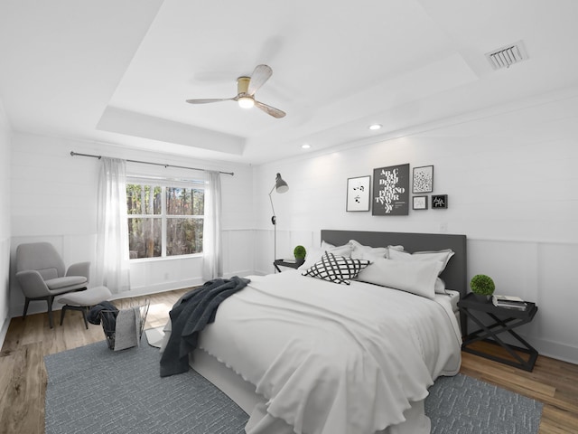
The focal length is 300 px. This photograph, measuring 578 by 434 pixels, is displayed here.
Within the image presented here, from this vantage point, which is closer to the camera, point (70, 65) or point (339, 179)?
point (70, 65)

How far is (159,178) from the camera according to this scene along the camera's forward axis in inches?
208

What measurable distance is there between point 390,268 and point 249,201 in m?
3.83

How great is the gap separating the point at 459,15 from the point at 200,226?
5088mm

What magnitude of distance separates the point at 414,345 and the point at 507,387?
3.27 feet

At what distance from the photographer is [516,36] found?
6.59 feet

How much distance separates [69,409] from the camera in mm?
2068

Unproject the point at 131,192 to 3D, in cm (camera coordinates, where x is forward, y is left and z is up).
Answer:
(513, 266, 42)

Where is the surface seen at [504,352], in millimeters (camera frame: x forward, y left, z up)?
(2969, -2105, -1319)

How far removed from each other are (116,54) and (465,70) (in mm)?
2815

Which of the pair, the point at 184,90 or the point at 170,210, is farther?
the point at 170,210

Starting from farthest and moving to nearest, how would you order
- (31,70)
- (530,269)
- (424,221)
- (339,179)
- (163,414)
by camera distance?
(339,179) > (424,221) > (530,269) > (31,70) > (163,414)

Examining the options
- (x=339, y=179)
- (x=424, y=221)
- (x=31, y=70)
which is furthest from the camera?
(x=339, y=179)

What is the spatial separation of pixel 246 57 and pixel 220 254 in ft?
12.8

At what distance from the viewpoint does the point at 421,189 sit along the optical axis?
375 cm

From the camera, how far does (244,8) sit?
2.04 m

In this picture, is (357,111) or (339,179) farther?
(339,179)

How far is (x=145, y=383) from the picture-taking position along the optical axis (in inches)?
93.8

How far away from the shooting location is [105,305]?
3021 mm

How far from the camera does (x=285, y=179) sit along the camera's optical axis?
571 cm

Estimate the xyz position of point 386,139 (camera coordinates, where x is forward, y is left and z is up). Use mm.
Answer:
(4125, -1318, 1048)

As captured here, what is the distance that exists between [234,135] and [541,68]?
12.9ft

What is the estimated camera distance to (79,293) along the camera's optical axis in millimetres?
3633
